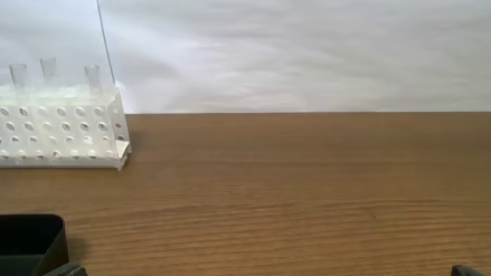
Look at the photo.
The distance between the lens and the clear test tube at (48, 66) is 55.9 centimeters.
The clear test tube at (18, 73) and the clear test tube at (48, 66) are 4.2 centimeters apart.
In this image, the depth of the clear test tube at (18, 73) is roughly 53.8 centimeters.
